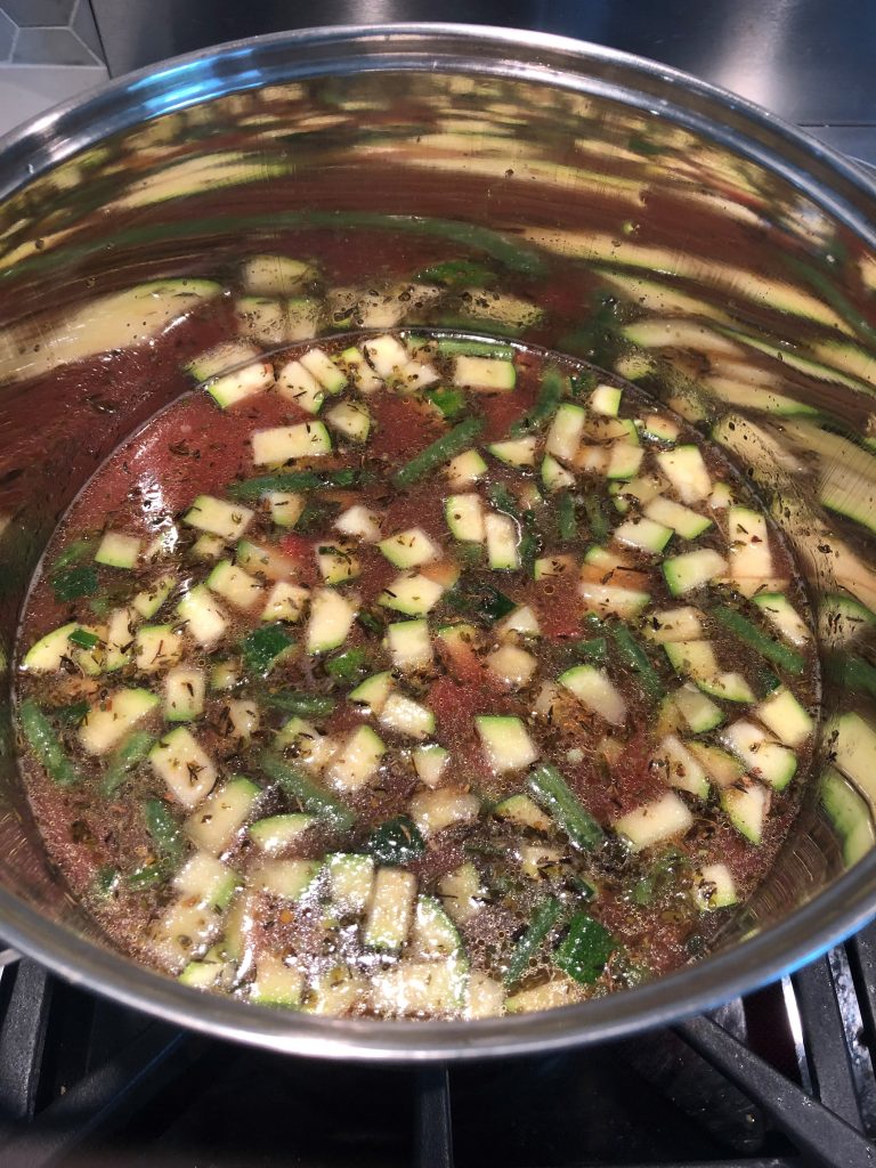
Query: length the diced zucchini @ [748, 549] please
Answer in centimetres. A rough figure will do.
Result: 3 cm
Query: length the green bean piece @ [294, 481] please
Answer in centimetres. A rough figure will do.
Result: 5 cm
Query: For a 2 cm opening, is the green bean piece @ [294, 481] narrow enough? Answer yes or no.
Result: Yes
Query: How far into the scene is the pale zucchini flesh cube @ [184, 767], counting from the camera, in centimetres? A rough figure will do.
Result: 39 cm
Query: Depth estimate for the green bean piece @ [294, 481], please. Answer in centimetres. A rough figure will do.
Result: 46 cm
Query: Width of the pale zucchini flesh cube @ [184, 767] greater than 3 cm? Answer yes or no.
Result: No
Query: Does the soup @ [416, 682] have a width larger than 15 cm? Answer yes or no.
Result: Yes
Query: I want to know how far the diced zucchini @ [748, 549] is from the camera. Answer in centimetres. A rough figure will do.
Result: 45 cm
